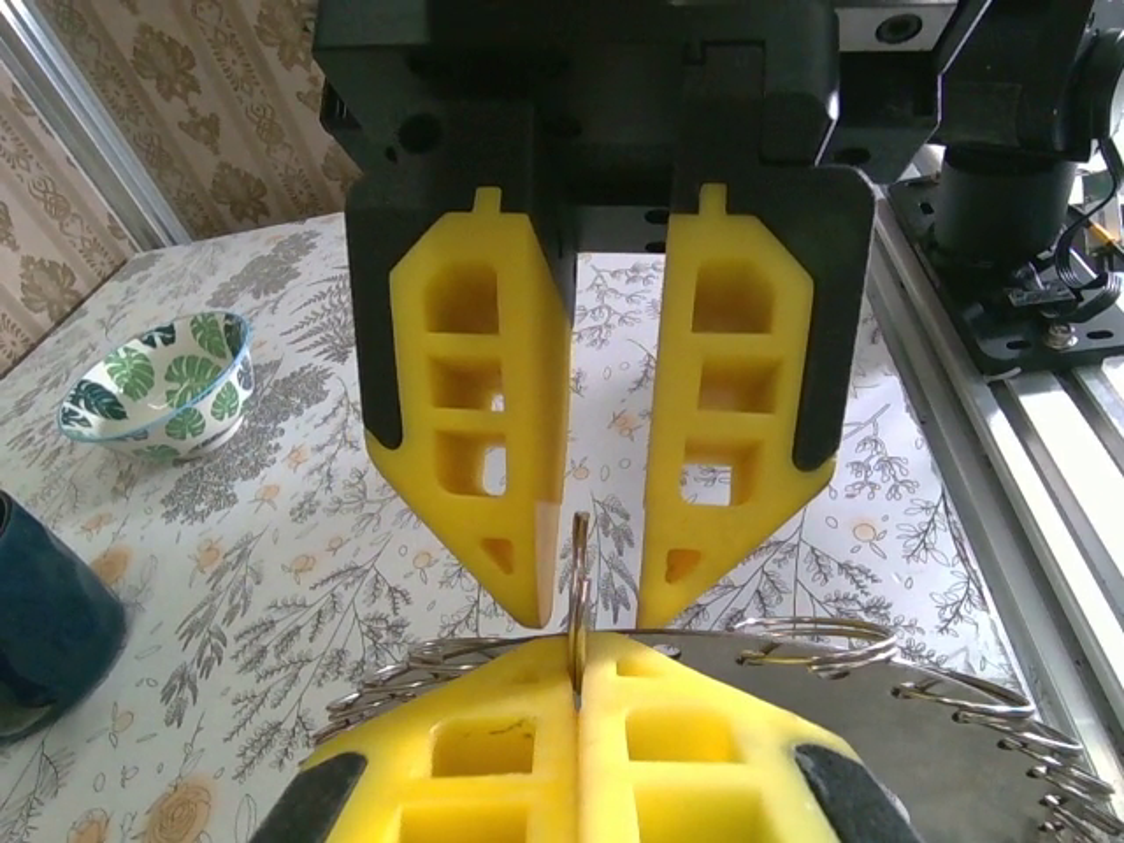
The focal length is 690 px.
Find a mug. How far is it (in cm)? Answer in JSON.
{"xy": [60, 619], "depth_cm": 30.4}
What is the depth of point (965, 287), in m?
0.370
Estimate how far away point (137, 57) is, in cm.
66.3
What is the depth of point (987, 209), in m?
0.352
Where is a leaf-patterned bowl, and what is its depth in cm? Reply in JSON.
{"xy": [165, 396], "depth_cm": 47.1}
